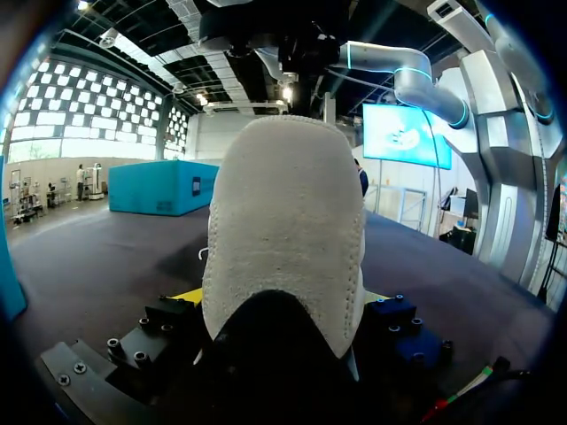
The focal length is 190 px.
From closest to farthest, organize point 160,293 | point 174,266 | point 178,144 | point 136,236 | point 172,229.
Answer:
point 160,293, point 174,266, point 136,236, point 172,229, point 178,144

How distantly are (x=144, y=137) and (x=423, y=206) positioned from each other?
7808 mm

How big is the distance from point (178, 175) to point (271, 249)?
1.408ft

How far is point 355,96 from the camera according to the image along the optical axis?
15.857ft

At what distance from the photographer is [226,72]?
384.6 cm

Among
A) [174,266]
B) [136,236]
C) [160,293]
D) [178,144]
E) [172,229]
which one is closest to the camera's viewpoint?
[160,293]

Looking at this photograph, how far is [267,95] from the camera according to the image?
5.883 m

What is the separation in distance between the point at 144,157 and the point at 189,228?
6.654m

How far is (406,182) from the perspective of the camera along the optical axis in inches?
112.80

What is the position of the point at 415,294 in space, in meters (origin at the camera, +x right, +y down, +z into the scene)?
(0.141, 0.082, 0.149)

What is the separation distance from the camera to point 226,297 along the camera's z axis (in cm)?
6.2

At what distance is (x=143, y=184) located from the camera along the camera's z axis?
1.286ft

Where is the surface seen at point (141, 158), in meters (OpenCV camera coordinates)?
(-4.620, -1.907, 4.667)

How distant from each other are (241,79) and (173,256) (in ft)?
20.129

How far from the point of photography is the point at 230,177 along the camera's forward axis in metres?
0.072

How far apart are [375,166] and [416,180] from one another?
1.113m

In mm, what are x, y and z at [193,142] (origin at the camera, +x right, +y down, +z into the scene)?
(-3595, -3010, 6606)

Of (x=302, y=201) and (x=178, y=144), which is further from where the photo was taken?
(x=178, y=144)

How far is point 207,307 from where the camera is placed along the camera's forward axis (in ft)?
0.211

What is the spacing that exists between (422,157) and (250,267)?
6.861ft

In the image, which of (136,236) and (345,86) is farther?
(345,86)

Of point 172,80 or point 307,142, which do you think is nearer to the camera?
point 307,142

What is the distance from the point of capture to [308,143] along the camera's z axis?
2.78 inches
